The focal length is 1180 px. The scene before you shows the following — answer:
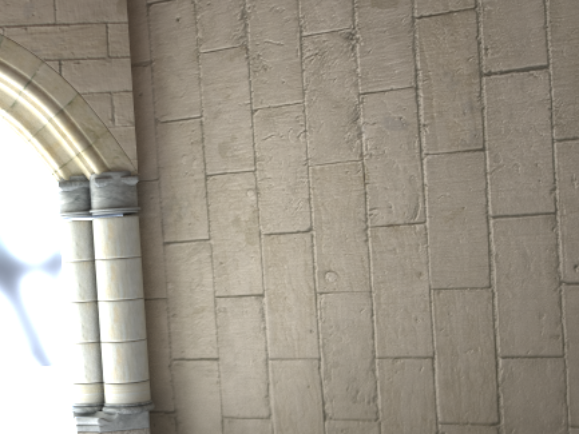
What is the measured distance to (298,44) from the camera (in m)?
6.40

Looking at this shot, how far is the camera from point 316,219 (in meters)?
6.35

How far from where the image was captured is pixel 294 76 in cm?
641

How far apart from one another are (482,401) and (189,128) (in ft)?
7.18

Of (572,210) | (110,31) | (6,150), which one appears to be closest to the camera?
(572,210)

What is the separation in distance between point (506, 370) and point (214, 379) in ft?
5.37

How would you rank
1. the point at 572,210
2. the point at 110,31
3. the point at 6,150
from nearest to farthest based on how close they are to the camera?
the point at 572,210, the point at 110,31, the point at 6,150

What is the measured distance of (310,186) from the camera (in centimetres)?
636

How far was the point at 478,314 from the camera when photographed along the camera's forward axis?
597cm

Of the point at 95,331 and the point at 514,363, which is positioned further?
the point at 95,331

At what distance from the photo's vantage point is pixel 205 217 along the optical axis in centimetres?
665

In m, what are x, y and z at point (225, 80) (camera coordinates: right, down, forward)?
(-0.36, -0.74, 6.59)

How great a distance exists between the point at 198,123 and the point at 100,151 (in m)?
0.57

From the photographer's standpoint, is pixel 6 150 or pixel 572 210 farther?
pixel 6 150

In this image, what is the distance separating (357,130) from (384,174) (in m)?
0.27

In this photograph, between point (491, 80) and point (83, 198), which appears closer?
point (491, 80)

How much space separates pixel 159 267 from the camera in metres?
6.78

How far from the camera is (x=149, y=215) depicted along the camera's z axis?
22.3 feet

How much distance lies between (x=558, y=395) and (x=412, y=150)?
4.59ft

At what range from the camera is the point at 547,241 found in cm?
583

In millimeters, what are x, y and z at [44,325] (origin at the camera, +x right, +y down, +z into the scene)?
(-1721, 755, 8218)

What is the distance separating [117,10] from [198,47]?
49cm

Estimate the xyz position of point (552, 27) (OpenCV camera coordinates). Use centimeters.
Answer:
(120, -86, 583)
